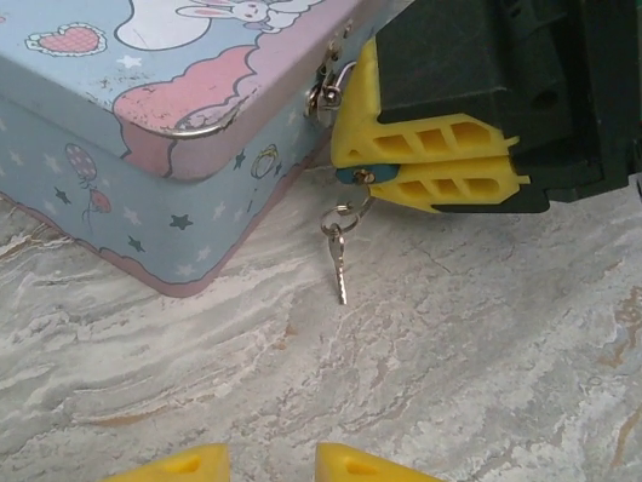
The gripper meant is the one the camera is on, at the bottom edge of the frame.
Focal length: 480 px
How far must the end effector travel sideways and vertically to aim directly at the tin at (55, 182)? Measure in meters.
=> left 0.069 m, then up 0.036 m
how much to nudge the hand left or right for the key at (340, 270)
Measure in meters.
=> right 0.030 m
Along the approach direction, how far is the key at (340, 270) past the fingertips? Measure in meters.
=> 0.104 m
